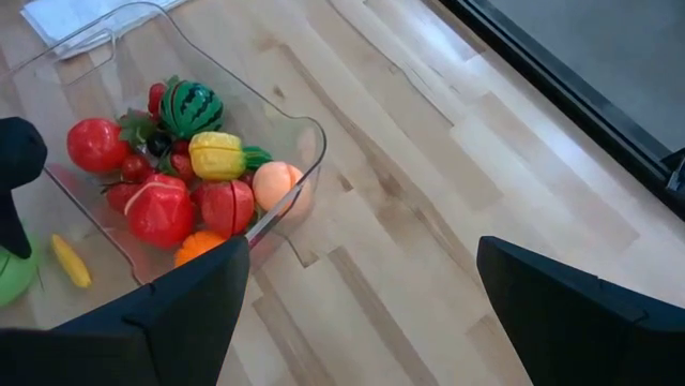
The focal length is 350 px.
Input: With 6 inches more along my pointing direction, would I still be short of the produce seen at column 96, row 148?
Options: Yes | No
Output: Yes
Input: Give the two-axis move, ignoring depth, that centers the gripper on the striped melon.
Options: 6.1 inches to the right and 0.6 inches up | 6.1 inches to the left and 0.6 inches up
Output: 6.1 inches to the left and 0.6 inches up
Input: What distance is the red strawberry seen at column 120, row 193 from the robot's fingertips?
Options: 12.2 inches | 20.2 inches | 33.2 inches | 7.4 inches
Output: 12.2 inches
Input: Which side of the fingers is the produce seen at column 96, row 148 on, and how far over?
Options: 9.5 inches to the left | 9.5 inches to the right
Output: 9.5 inches to the left
